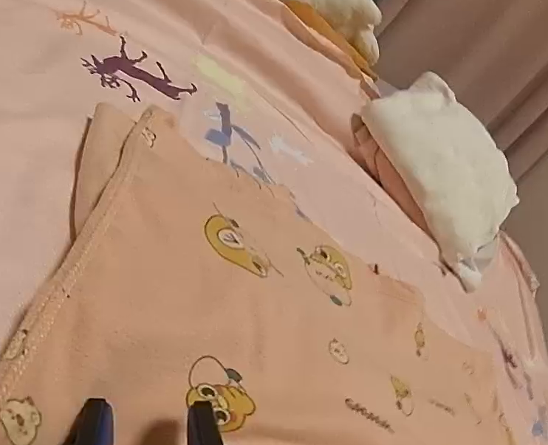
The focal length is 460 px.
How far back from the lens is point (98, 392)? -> Looks like 105 millimetres.
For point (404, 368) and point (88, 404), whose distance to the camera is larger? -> Point (404, 368) sits farther back.
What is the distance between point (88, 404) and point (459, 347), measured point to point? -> Estimated: 304 millimetres.
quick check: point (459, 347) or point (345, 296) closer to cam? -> Point (345, 296) is nearer the lens.
